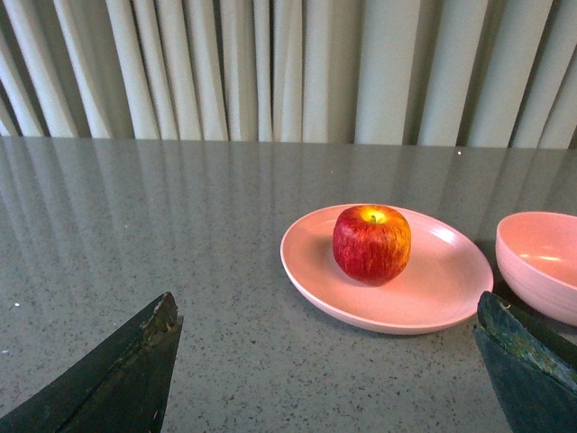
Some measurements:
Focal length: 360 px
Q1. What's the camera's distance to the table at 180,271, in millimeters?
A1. 360 millimeters

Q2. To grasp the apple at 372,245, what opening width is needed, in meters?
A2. 0.068 meters

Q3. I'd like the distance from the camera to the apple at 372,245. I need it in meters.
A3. 0.300 meters

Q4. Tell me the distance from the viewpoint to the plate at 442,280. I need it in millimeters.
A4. 340 millimeters

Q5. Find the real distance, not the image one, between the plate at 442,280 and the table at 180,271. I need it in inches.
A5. 10.0 inches

